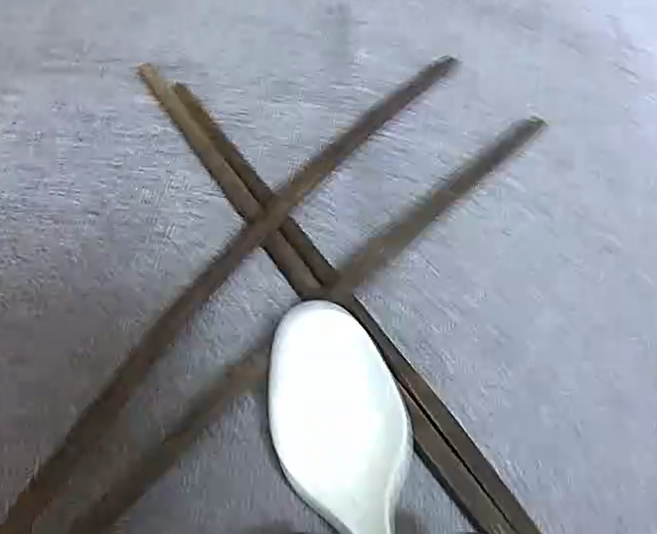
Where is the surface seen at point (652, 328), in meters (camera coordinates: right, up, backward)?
(0.113, -0.018, -0.192)

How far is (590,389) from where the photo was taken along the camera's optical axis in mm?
168

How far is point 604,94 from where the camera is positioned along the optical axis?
27.8cm

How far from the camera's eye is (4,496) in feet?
0.369

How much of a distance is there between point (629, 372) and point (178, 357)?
13.7 cm

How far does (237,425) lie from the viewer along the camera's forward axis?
0.136 metres

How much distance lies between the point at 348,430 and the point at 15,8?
0.209m

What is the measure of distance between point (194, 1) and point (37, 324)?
15.4 cm

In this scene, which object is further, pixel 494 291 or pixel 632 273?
pixel 632 273

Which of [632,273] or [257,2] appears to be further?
[257,2]

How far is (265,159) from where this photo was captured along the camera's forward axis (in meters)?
0.186

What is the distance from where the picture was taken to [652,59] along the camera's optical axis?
1.103ft

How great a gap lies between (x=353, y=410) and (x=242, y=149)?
0.296 feet

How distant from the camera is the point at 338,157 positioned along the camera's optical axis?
19.5 cm

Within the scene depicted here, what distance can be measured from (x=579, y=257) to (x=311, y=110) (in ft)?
0.344

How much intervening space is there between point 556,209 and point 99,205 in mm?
153

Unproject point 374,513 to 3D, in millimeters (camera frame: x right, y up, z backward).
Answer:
(10, -54, -126)

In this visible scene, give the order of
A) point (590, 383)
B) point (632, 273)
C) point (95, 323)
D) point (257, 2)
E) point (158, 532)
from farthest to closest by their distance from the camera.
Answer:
point (257, 2)
point (632, 273)
point (590, 383)
point (95, 323)
point (158, 532)

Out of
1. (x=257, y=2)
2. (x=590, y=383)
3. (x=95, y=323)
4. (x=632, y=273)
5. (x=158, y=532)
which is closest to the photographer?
(x=158, y=532)

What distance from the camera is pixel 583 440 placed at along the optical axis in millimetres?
157

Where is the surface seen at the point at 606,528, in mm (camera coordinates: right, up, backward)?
(76, -69, -143)

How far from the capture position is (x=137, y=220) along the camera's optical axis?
0.162 meters

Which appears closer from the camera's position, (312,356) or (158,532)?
(158,532)
